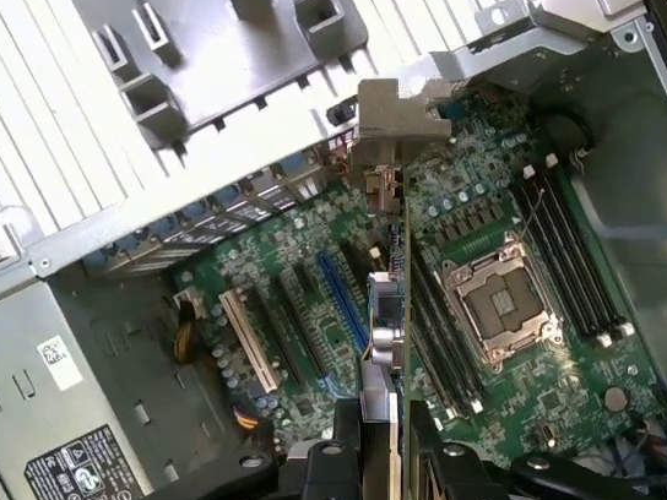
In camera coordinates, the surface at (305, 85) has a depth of 410 mm.
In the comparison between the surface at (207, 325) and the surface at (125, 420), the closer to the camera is the surface at (125, 420).
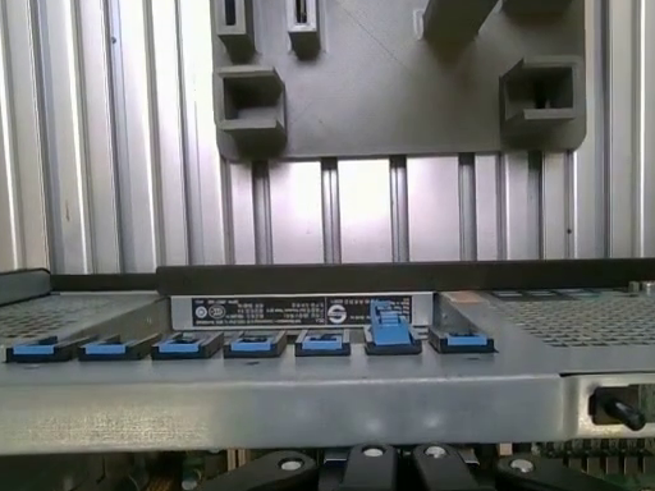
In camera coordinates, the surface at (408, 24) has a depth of 276 mm.
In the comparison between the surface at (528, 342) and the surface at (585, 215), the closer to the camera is the surface at (528, 342).
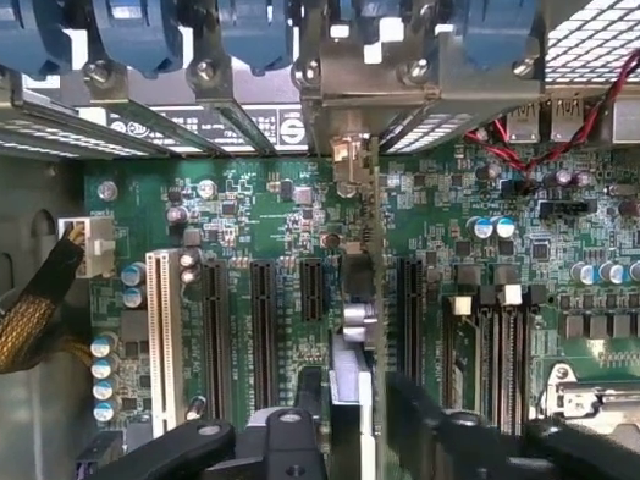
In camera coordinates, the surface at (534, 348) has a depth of 209 mm.
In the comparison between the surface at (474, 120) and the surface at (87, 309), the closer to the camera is the surface at (474, 120).
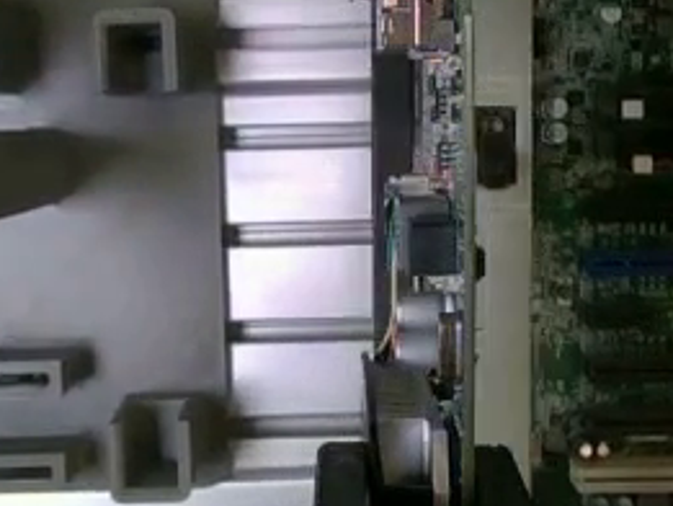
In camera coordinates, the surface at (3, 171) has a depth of 334 mm.
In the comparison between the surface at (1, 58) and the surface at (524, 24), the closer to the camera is the surface at (524, 24).
